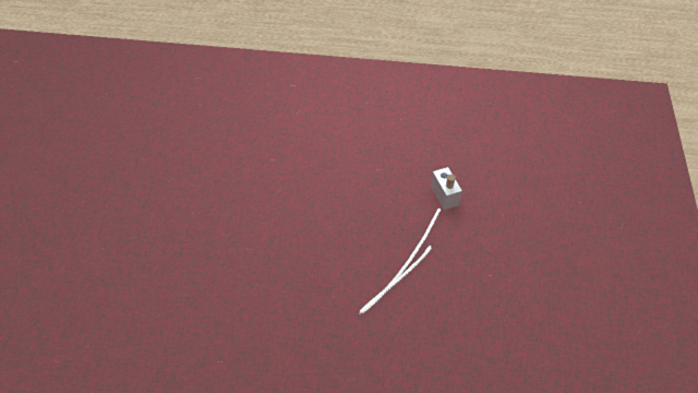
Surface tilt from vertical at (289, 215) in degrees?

approximately 90 degrees

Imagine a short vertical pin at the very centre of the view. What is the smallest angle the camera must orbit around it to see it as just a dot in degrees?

approximately 37 degrees

